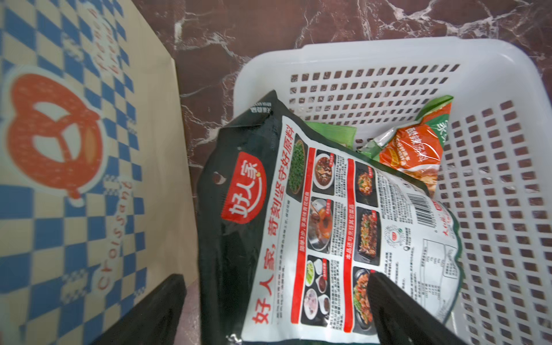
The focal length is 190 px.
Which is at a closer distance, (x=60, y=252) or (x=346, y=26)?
(x=60, y=252)

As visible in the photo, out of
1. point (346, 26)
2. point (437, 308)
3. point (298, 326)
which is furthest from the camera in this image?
point (346, 26)

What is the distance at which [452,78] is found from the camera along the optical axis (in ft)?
0.64

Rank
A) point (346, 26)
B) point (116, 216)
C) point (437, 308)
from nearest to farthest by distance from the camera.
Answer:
point (116, 216) → point (437, 308) → point (346, 26)

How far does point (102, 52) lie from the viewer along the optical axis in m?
0.13

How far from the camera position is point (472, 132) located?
20.5 centimetres

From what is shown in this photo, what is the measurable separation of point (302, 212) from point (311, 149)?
0.213 ft

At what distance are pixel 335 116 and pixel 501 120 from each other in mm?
152

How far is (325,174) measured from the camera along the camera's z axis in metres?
0.20

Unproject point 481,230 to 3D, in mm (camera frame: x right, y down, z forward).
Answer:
(214, 57, 201)

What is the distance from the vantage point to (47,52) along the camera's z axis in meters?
0.10

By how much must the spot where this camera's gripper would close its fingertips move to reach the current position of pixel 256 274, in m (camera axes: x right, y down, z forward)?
(-0.013, 0.012, 0.029)

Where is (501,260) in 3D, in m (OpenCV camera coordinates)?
(0.219, 0.081, 0.186)

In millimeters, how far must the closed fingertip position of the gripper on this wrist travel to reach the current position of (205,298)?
40

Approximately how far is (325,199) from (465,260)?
179mm

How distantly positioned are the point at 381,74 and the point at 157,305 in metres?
0.23

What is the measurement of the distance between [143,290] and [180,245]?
6.2cm

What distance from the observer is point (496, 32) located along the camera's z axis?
0.989ft

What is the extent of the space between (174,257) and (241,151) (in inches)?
4.83

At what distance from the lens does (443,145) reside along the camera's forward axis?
0.23 meters

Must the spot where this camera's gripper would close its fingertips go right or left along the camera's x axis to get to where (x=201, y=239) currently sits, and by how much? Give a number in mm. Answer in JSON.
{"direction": "left", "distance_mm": 42}

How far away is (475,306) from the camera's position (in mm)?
207

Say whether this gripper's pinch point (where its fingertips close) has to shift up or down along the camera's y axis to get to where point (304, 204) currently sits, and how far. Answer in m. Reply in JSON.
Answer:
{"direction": "up", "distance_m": 0.022}

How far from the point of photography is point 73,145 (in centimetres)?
10.0

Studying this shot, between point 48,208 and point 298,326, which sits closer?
point 48,208

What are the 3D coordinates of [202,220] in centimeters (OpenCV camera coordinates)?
(-4.2, 2.6, 11.2)

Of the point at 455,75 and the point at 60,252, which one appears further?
the point at 455,75
